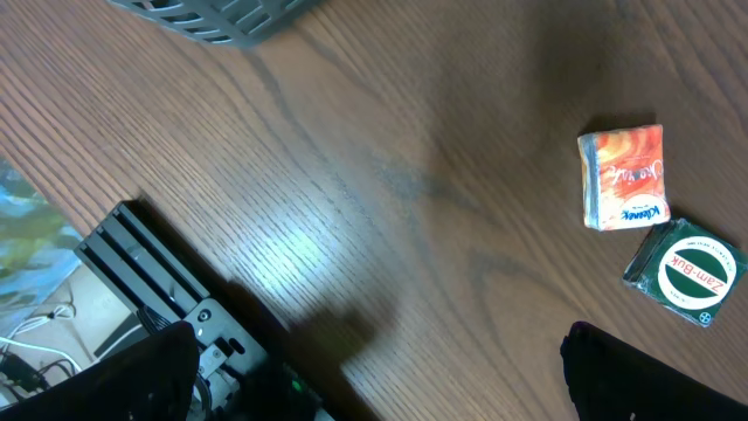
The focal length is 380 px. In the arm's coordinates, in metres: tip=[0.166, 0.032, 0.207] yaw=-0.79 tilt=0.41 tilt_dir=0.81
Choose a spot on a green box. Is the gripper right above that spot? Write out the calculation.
Green box: pixel (686, 268)
Going straight down, the gripper lands at: (378, 239)
Offset right in the image ≈ 0.231 m
Offset up in the image ≈ -0.017 m
Image right, in the arm's axes = (cos(yaw), sin(yaw)) = (cos(-0.79), sin(-0.79)) = (0.704, -0.710)
Image up, in the arm's axes = (-sin(yaw), cos(yaw)) = (0.710, 0.704)
Move = offset right · image right + offset up · image up = 0.231 · (0.704, -0.710) + (-0.017) · (0.710, 0.704) = (0.151, -0.176) m
New position = tip + move = (0.166, 0.032) + (0.151, -0.176) = (0.317, -0.144) m
Distance to move = √(0.151² + (-0.176)²) = 0.232 m
Lined up (within 0.02 m)? 0.232 ≥ 0.02, so no
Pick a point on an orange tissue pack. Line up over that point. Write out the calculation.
Orange tissue pack: pixel (622, 152)
Going straight down, the gripper lands at: (378, 239)
Offset right in the image ≈ 0.175 m
Offset up in the image ≈ 0.069 m
Image right, in the arm's axes = (cos(yaw), sin(yaw)) = (cos(-0.79), sin(-0.79)) = (0.704, -0.710)
Image up, in the arm's axes = (-sin(yaw), cos(yaw)) = (0.710, 0.704)
Move = offset right · image right + offset up · image up = 0.175 · (0.704, -0.710) + 0.069 · (0.710, 0.704) = (0.172, -0.076) m
New position = tip + move = (0.166, 0.032) + (0.172, -0.076) = (0.338, -0.044) m
Distance to move = √(0.172² + (-0.076)²) = 0.188 m
Already lined up (within 0.02 m)? 0.188 ≥ 0.02, so no
